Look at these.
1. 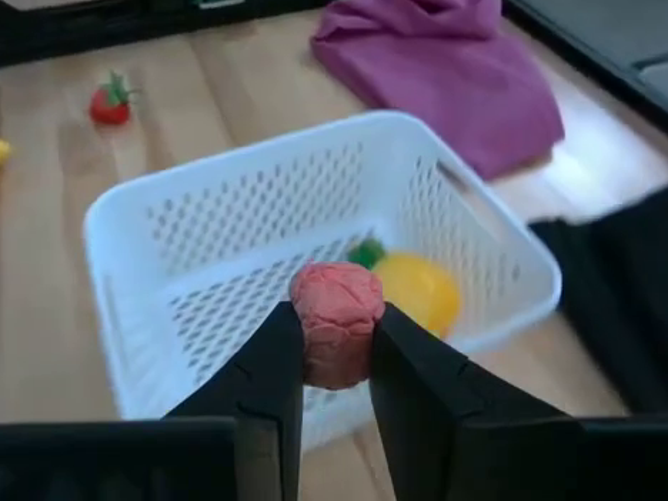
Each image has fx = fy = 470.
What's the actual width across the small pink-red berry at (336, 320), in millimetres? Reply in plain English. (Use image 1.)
That'd be about 16 mm.
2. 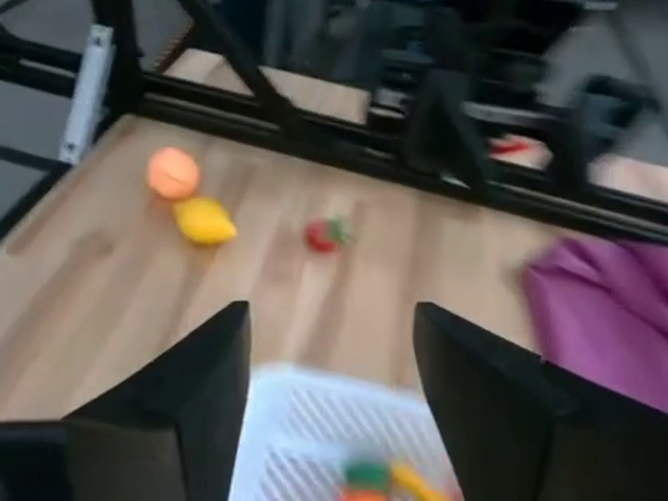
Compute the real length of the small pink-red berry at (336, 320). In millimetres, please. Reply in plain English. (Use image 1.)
I make the small pink-red berry at (336, 320) about 28 mm.
